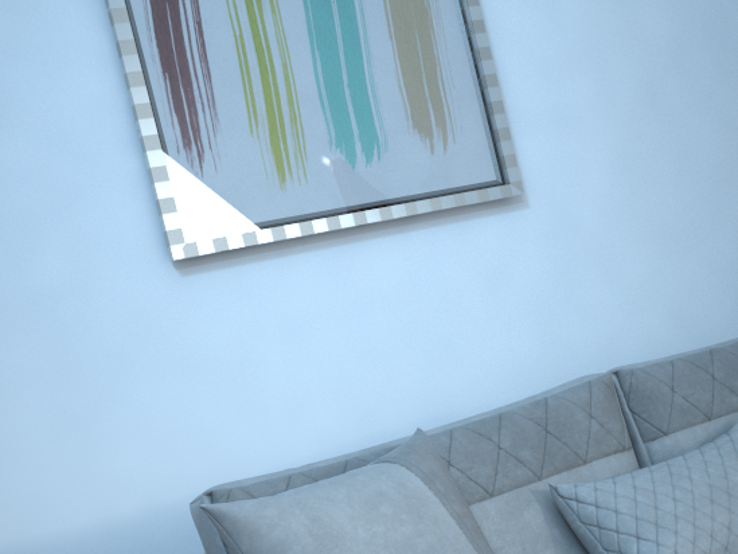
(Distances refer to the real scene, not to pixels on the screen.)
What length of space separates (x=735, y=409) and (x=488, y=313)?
758 millimetres

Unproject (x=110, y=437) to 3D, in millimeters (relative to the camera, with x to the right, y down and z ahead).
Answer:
(-564, 355, 2670)

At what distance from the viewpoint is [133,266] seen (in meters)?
2.75

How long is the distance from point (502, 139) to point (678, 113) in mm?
653

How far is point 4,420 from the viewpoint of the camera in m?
2.59

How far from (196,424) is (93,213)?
0.52m

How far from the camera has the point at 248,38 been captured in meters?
2.90

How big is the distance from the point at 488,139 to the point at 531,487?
3.73 feet

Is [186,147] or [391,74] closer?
[186,147]

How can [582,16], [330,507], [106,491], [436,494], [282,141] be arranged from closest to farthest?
[330,507] → [436,494] → [106,491] → [282,141] → [582,16]

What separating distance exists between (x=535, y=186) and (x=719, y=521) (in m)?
1.26

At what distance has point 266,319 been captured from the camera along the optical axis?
2857mm

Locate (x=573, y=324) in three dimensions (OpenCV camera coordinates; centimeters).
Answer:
(56, 13, 322)

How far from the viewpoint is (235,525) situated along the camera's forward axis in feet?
6.08

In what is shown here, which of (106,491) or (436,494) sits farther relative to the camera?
(106,491)

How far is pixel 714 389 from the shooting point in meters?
2.59

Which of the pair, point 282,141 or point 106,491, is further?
point 282,141

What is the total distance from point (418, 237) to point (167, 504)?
92 cm

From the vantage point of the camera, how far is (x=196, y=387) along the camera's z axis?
2766mm

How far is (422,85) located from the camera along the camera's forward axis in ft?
10.1

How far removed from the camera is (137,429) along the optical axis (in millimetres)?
2697

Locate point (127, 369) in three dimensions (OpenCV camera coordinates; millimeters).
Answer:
(-534, 207, 2706)

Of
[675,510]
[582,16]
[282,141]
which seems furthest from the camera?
[582,16]
